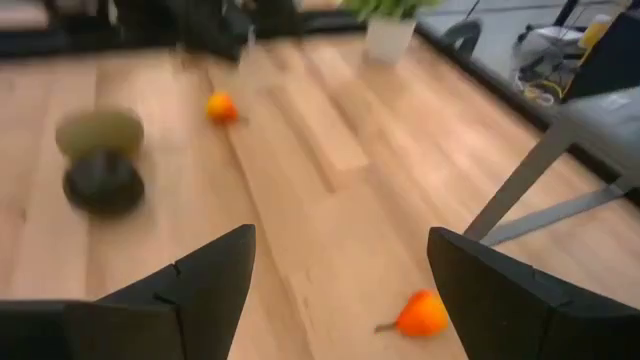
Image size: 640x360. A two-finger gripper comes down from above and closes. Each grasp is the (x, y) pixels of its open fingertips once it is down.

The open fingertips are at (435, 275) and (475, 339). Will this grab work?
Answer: No

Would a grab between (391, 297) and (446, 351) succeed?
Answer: Yes

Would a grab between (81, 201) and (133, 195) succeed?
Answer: No

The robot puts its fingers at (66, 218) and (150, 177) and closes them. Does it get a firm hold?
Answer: Yes

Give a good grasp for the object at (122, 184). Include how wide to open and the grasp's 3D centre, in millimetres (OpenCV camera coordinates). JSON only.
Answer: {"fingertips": [[57, 190], [160, 190]], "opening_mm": 83, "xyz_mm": [-177, 7, 275]}

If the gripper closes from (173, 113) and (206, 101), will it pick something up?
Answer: No

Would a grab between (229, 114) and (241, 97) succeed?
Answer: No

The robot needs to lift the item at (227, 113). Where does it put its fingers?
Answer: [[191, 110], [254, 118]]

